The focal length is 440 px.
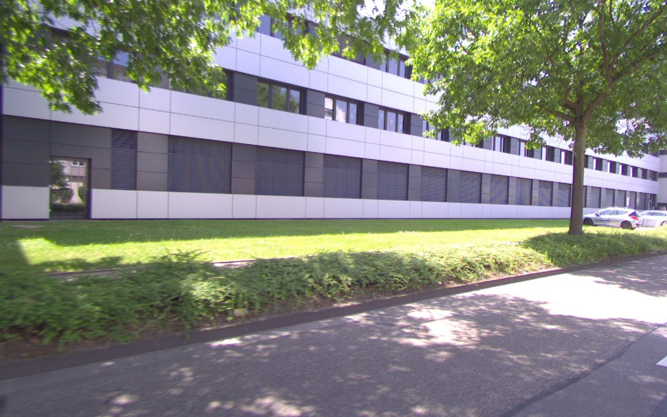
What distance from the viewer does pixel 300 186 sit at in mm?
22374

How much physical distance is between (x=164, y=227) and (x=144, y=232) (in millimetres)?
1327

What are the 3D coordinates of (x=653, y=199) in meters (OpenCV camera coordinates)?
(44.35, -1.17, 58.12)

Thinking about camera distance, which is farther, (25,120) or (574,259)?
(25,120)

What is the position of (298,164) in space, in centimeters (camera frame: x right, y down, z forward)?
(-177, -215, 2221)

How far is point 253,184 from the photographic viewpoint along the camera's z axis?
2061cm

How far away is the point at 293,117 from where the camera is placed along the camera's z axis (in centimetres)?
2163

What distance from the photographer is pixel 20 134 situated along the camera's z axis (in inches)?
601

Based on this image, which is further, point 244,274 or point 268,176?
point 268,176

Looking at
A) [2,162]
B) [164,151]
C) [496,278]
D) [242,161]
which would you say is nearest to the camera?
[496,278]

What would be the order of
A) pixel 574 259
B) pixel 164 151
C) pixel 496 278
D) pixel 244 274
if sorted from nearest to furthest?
pixel 244 274
pixel 496 278
pixel 574 259
pixel 164 151

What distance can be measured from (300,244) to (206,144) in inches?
354

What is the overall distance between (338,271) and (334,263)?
236 mm

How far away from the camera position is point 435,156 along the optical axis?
28.5 meters

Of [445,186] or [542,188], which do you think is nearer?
[445,186]

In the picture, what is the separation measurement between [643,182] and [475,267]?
59121 millimetres

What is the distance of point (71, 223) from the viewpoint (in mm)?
15006

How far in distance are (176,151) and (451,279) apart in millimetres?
14154

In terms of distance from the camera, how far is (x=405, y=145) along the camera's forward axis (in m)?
26.6

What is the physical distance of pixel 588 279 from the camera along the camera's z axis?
30.2 feet

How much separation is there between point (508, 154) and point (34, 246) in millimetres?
31870

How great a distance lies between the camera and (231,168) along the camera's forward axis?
65.5 feet

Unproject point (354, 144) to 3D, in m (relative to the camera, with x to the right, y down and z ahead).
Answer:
(1.19, -3.41, 24.08)
